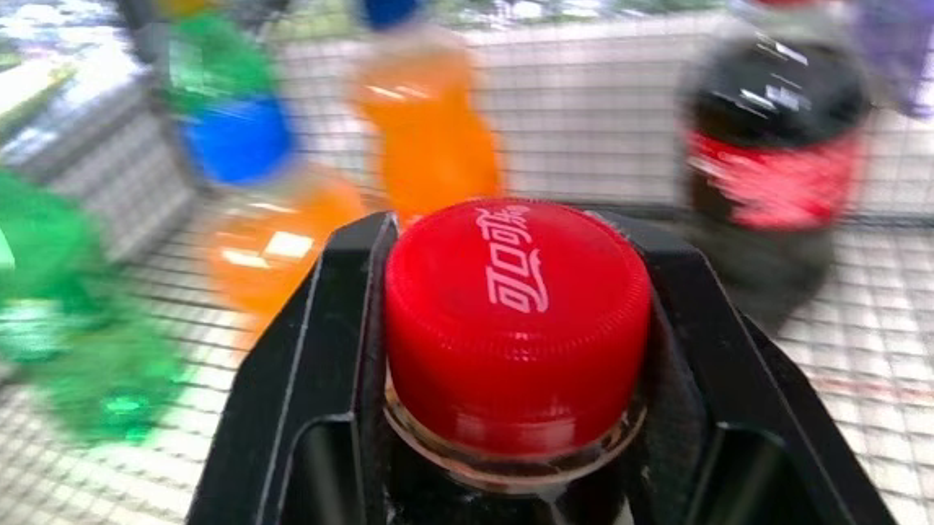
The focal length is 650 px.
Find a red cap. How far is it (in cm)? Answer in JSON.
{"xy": [519, 320], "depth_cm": 6.6}
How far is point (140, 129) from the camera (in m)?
0.537
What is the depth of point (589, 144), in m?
0.402
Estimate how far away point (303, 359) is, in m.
0.064
